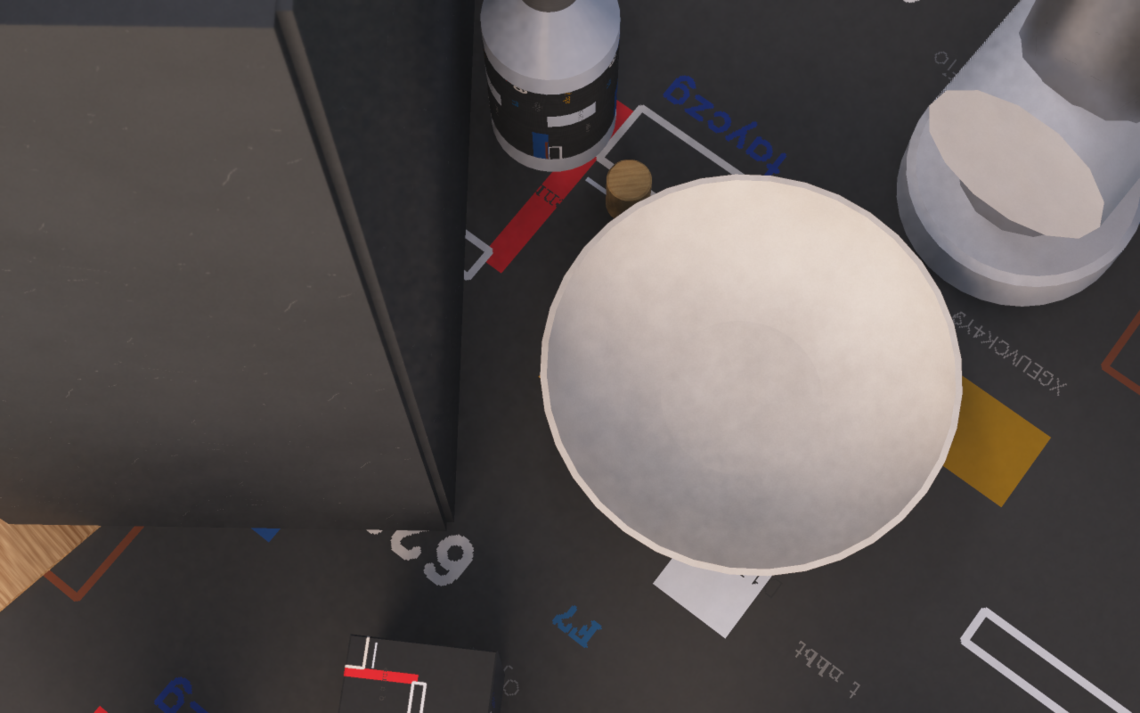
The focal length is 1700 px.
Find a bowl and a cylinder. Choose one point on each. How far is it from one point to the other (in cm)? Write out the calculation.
Bowl: pixel (751, 374), depth ≈ 82.9 cm
Cylinder: pixel (626, 185), depth ≈ 83.3 cm
Difference across the image ≈ 11.1 cm
Depth difference = 83.3 - 82.9 = 0.4 cm
Straight-line distance = sqrt(difference across the image^2 + depth difference^2) = sqrt(11.1^2 + 0.4^2) = 11.1 cm
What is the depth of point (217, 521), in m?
0.796
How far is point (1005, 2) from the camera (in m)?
0.897
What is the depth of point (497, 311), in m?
0.844
